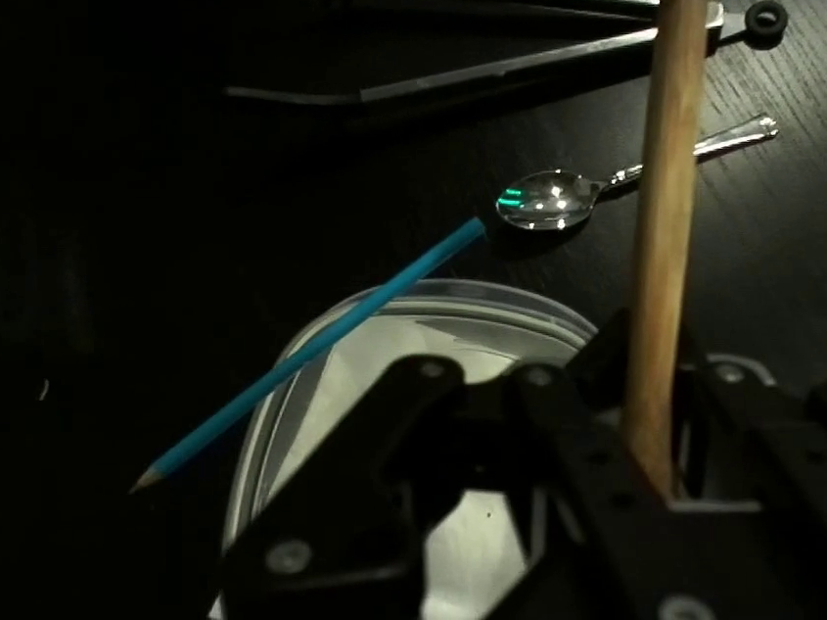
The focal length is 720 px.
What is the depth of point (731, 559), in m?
0.08
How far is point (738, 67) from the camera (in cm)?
41.5
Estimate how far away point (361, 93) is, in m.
0.41
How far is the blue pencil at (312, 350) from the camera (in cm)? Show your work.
Actual span: about 17.2 cm
Endpoints: (130, 490), (480, 222)
Span in pixels = sqrt((480 - 130)^2 + (490 - 222)^2) = 441 px
Depth = focal length * actual span / span in pixels = 720 * 17.2 / 441 = 28.1 cm
